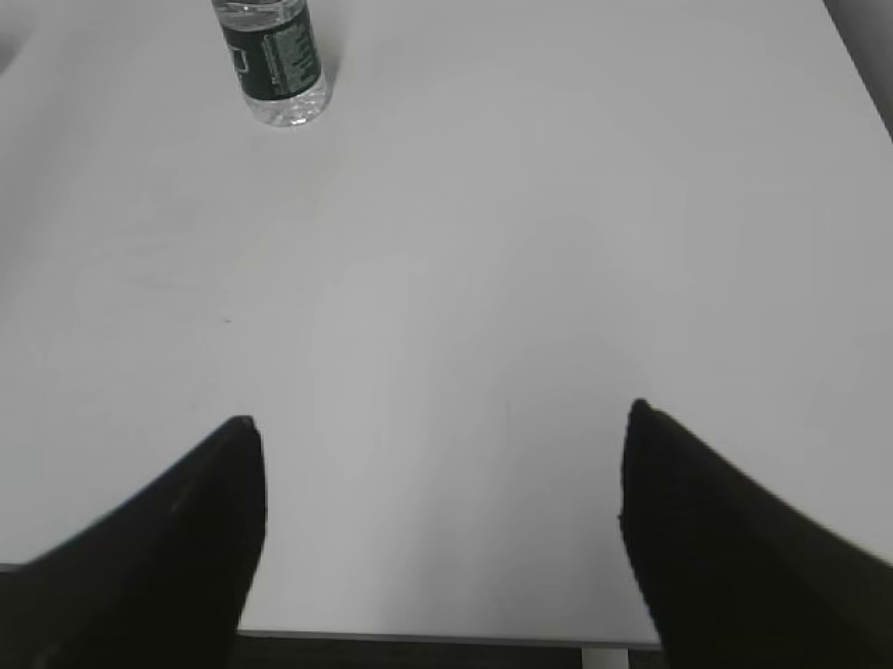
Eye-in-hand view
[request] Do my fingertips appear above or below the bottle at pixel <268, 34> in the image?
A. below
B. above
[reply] A
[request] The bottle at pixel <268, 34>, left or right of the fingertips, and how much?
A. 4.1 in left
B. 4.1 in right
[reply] A
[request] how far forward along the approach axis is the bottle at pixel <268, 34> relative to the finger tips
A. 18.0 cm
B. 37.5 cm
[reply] B
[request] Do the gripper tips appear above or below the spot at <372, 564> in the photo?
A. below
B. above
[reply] B
